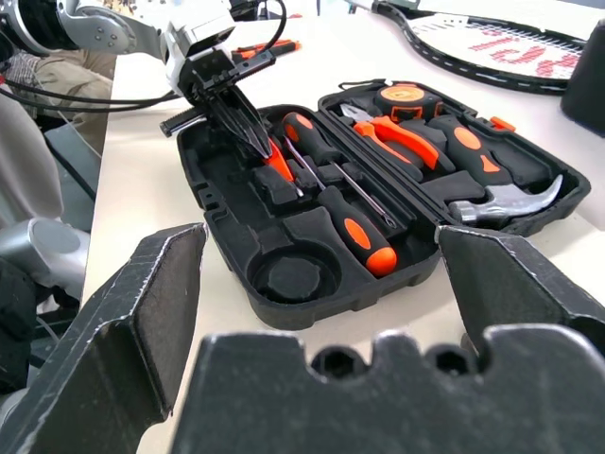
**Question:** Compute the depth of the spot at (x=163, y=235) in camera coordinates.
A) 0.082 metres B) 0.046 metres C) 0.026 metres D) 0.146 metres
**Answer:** A

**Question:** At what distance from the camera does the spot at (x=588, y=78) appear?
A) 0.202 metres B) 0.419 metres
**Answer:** B

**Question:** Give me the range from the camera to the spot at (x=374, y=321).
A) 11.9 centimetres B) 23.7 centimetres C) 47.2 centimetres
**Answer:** B

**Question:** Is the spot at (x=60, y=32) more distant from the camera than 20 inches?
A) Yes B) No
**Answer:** B

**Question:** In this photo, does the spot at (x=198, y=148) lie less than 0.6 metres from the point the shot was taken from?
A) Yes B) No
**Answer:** A

